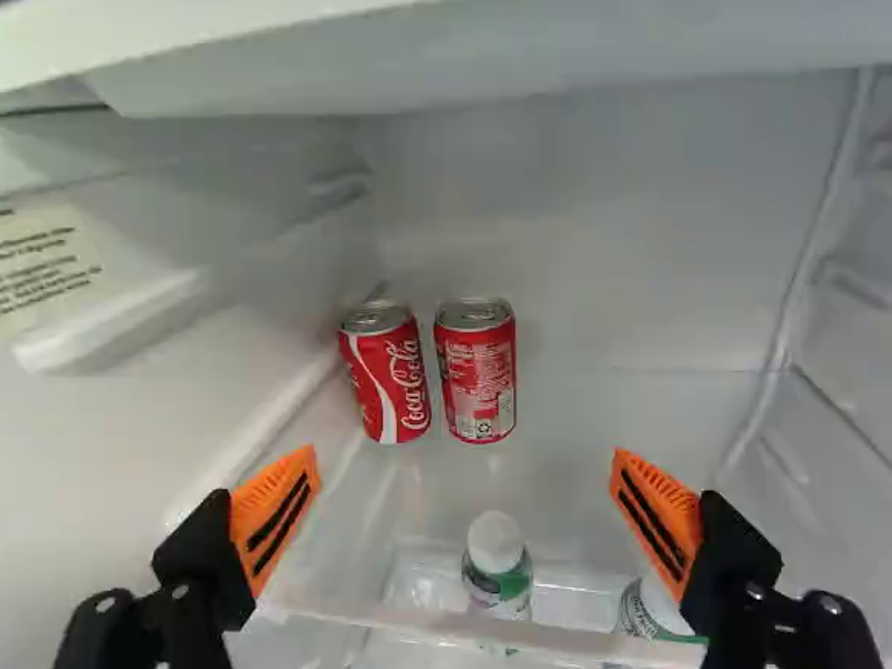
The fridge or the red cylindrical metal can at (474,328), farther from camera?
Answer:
fridge
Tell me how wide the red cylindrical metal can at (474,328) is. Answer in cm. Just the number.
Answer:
5.4
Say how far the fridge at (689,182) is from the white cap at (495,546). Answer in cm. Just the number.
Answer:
31.3
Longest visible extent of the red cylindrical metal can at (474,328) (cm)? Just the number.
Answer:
10.9
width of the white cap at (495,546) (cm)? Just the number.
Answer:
3.9
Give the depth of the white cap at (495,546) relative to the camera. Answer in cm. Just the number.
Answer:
25.9
